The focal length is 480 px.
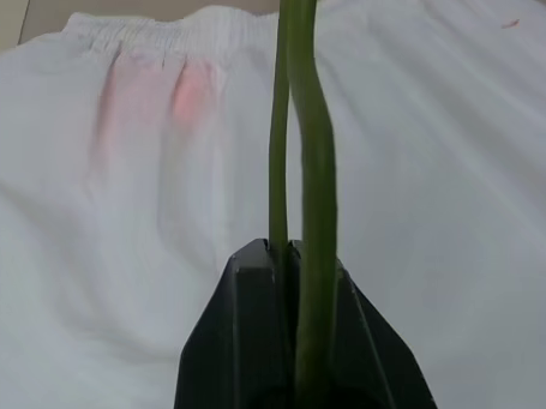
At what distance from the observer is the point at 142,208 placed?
0.26m

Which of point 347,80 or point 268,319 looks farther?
point 347,80

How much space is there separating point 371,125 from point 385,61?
0.04 meters

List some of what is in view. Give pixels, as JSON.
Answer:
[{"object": "green wire", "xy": [310, 158]}]

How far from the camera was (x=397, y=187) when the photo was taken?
0.25 meters

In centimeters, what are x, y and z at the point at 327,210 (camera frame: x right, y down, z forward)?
(0.7, 0.1, 6.6)

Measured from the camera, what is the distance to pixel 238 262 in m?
0.08

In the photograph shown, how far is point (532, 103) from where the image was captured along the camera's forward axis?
25.7cm

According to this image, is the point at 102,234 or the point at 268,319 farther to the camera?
the point at 102,234

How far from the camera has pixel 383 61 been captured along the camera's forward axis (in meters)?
0.28

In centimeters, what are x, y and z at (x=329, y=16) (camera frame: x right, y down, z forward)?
(3.3, -11.4, 29.7)

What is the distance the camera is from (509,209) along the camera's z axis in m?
0.23

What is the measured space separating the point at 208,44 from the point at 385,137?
123 millimetres

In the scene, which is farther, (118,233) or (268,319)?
(118,233)

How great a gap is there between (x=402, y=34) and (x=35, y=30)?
0.27 meters

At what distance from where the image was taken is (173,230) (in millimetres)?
254

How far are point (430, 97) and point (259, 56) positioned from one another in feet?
0.32

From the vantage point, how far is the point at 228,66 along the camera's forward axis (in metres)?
0.29
